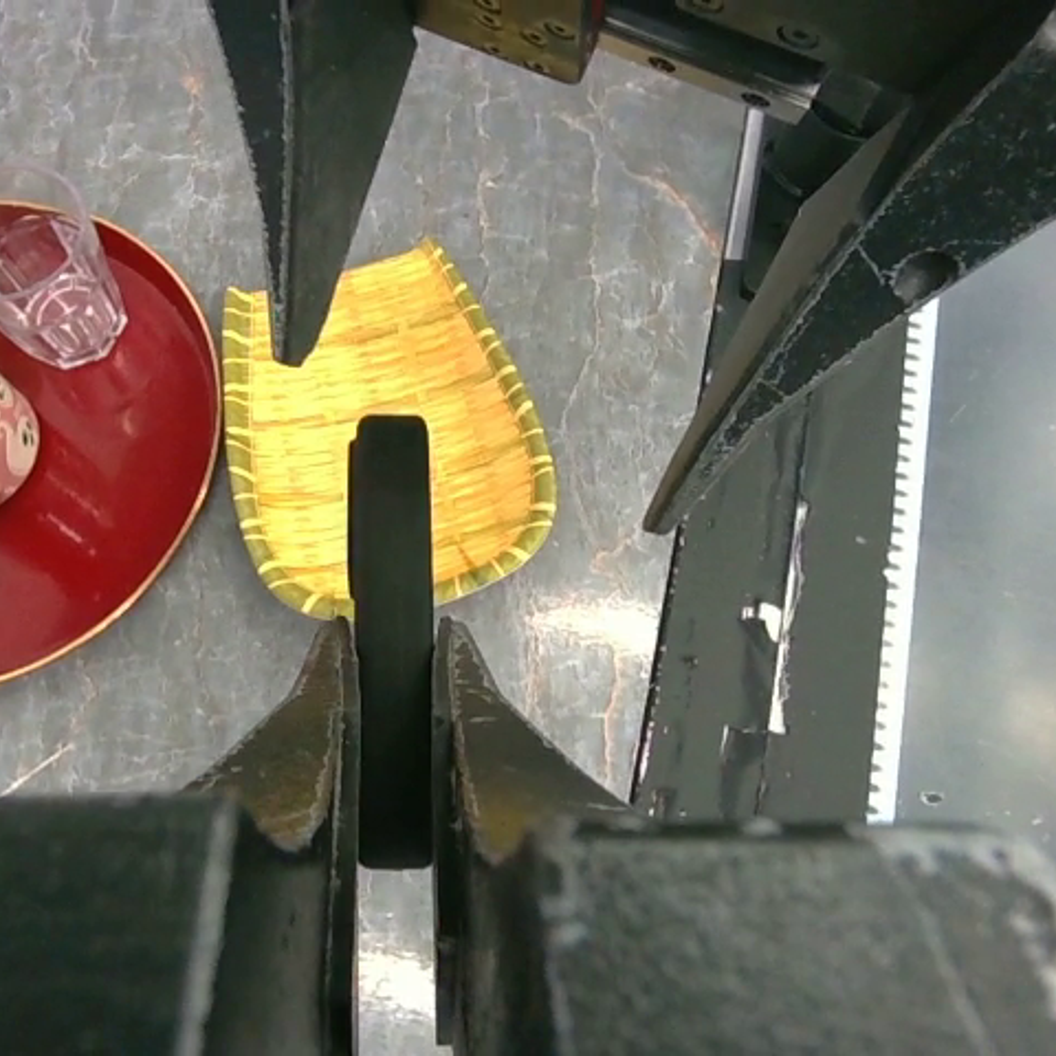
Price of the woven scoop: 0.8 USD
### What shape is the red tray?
It looks round, with a curved rim, though only part of it is in view.

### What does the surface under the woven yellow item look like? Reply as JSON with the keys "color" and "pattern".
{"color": "grey", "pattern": "marble-like veins"}

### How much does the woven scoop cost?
0.8 USD

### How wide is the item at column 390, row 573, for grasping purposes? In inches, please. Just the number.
0.5

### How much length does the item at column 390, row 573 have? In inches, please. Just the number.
2.8

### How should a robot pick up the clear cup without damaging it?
Grip it gently and evenly around its sides, and lift it slowly so it doesn't crack or slip.

